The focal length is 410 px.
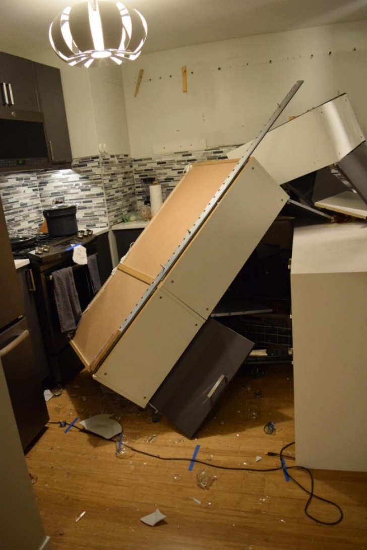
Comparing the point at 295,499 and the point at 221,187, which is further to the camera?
the point at 221,187

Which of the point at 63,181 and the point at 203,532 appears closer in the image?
the point at 203,532

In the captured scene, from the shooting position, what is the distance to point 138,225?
3727mm

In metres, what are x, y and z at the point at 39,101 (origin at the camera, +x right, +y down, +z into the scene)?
(-1.11, -1.33, 3.17)

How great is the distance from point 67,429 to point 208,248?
1.34m

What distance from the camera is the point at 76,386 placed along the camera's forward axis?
2.87 m

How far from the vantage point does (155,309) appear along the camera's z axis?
2109 mm

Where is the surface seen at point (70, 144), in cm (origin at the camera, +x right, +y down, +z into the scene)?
(-98, -113, 357)

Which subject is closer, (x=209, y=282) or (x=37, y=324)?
(x=209, y=282)

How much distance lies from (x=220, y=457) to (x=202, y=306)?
755mm

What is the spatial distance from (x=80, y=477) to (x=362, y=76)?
3668 millimetres

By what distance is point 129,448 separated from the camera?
7.18 ft

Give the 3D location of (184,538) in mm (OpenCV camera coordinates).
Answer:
(3, 1041, 1632)

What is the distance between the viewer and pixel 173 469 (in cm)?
201

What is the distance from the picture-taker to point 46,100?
10.7ft

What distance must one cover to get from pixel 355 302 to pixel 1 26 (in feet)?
9.30

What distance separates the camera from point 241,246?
87.7 inches

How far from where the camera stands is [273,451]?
80.5 inches

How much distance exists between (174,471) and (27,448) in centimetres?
84

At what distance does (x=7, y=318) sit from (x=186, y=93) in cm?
278

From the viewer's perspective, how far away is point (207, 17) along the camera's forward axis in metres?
3.03

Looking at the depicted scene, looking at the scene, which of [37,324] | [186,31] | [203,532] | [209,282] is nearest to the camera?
[203,532]

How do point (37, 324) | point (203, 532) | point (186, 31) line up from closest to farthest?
point (203, 532)
point (37, 324)
point (186, 31)
